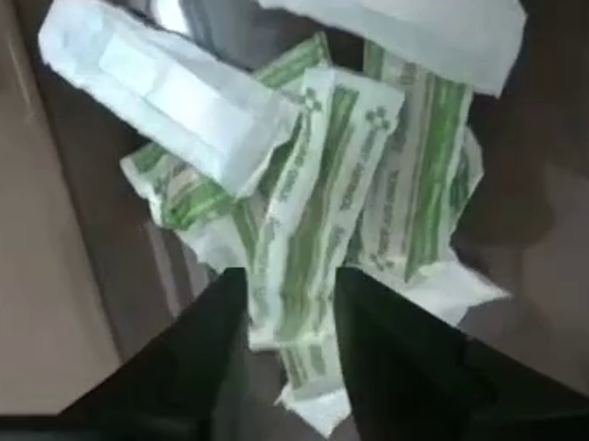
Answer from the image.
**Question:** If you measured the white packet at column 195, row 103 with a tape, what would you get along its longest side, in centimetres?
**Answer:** 5

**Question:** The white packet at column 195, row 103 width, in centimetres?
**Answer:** 2

